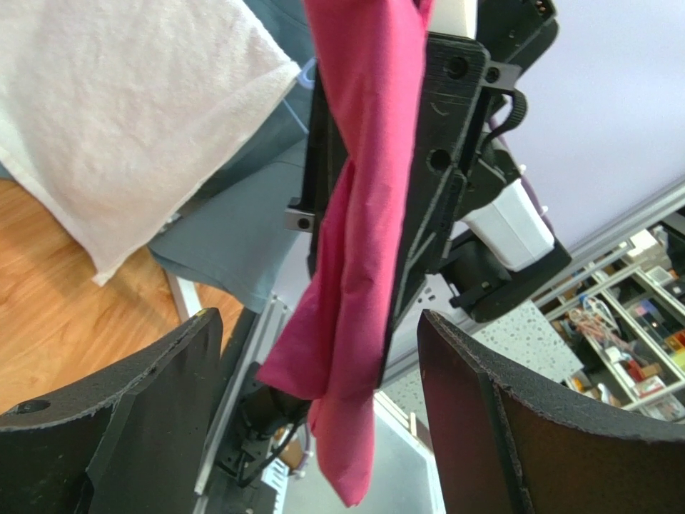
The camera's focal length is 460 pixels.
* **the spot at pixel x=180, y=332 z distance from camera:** 0.116 m
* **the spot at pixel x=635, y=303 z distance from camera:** 4.686 m
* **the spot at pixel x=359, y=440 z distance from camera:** 0.152 m
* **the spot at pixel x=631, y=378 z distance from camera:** 4.307 m
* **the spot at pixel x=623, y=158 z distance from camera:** 0.785 m
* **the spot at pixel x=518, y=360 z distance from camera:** 2.639 m
